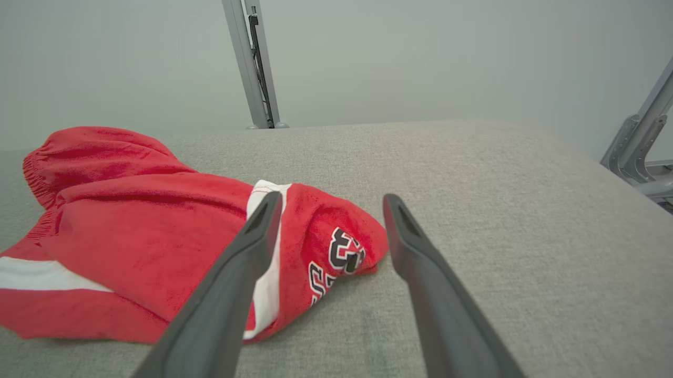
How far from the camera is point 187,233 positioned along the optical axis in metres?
0.162

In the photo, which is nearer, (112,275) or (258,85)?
(112,275)

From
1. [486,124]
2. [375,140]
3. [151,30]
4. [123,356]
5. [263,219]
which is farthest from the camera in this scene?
[151,30]

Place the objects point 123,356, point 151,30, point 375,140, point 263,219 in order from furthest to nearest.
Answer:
point 151,30
point 375,140
point 123,356
point 263,219

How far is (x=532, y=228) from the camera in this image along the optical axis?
193mm

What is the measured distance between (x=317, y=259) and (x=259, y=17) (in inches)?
22.56

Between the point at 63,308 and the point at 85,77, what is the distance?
70.1 cm

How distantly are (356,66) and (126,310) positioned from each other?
1.952 feet

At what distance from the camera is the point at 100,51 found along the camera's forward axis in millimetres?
547

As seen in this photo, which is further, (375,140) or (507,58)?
(507,58)

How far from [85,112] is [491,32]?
0.986 meters

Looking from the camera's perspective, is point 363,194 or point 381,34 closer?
point 363,194

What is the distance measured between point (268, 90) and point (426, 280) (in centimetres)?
63.2

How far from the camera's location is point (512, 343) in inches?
5.17

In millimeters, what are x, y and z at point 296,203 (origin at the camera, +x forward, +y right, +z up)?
(153, -23, -11)

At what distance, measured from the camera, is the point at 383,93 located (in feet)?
2.060

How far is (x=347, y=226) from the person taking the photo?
0.158 m

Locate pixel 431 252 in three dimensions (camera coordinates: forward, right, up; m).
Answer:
(0.076, 0.029, -0.020)

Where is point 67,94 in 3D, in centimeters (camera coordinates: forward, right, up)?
(59.5, -65.3, 22.4)

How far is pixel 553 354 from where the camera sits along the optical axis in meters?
0.126

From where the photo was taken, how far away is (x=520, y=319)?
141 mm

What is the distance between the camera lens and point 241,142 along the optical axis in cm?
33.6

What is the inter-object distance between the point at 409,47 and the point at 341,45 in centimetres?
15.3
